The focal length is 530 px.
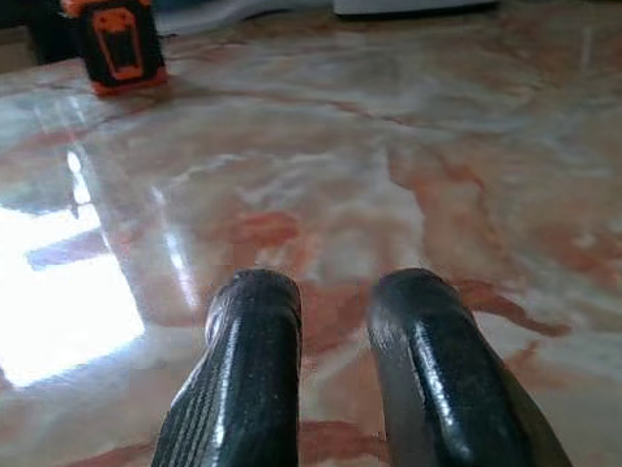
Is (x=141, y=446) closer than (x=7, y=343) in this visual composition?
Yes

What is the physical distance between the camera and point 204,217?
0.300 meters

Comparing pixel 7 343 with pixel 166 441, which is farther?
pixel 7 343

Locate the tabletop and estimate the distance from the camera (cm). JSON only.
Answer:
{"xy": [330, 381], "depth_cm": 18.7}

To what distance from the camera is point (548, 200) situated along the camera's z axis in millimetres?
281

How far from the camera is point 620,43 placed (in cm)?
52.3

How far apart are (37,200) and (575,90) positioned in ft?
1.335

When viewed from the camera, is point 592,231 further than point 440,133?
No

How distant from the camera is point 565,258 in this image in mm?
236

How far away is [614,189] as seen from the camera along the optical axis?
0.284 meters

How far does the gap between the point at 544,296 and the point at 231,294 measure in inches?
6.38

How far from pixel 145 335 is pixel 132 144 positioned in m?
0.239

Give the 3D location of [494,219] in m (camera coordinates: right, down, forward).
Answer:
(0.093, -0.007, 0.269)

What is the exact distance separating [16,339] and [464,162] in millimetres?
263

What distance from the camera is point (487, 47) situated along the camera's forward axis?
556 millimetres

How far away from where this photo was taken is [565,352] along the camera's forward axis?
187 mm

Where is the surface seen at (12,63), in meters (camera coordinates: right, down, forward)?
(-0.540, -0.307, 0.953)

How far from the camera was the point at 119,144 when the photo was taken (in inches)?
16.48
